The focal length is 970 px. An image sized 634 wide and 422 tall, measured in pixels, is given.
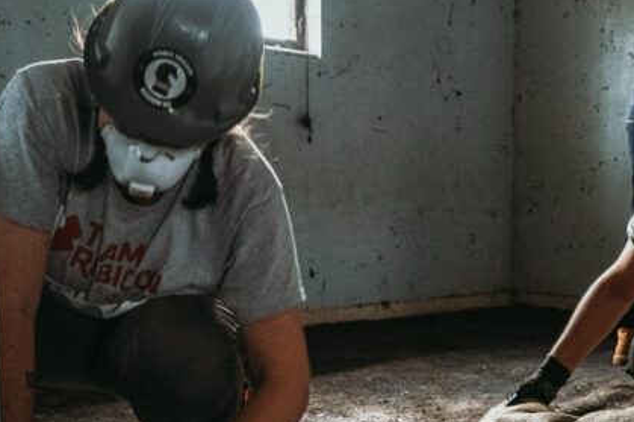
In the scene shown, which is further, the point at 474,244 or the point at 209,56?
the point at 474,244

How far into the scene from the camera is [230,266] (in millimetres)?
1571

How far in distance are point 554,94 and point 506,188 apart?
585 millimetres

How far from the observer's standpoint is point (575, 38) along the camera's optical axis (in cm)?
520

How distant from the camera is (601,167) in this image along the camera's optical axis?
5043 mm

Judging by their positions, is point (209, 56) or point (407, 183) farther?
point (407, 183)

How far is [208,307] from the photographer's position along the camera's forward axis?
5.47 ft

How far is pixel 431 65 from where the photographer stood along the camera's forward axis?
513 centimetres

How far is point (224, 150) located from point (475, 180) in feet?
12.7

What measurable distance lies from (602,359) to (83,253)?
2.50 m

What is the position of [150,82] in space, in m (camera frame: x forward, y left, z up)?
(1.35, 0.21, 0.17)

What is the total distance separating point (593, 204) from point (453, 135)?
84 centimetres

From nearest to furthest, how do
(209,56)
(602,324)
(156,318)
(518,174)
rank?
(209,56) → (156,318) → (602,324) → (518,174)

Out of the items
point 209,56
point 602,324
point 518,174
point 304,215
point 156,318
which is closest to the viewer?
point 209,56

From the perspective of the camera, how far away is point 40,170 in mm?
1510

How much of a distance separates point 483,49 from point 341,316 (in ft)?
5.65

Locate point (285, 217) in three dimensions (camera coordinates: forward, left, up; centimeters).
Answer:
(157, 5, -1)

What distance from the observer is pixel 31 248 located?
1.52 metres

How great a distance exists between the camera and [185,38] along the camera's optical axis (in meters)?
1.36

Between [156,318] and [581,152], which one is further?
[581,152]

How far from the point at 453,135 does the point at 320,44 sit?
97 centimetres

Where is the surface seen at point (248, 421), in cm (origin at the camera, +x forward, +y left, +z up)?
(144, 10, -31)

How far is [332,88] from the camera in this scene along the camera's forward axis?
15.5 ft
